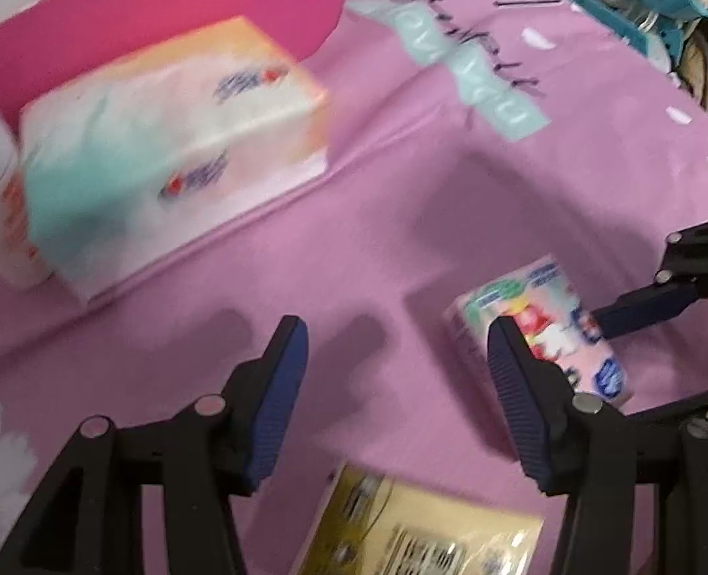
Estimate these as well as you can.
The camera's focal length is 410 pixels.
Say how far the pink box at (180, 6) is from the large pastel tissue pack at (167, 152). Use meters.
0.088 meters

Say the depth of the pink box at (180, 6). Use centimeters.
14.3 centimeters

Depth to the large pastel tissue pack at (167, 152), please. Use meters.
0.119 meters

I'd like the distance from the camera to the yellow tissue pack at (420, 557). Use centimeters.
9.5 centimeters

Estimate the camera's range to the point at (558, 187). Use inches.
8.1 inches

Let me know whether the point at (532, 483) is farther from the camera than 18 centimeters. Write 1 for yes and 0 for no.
0

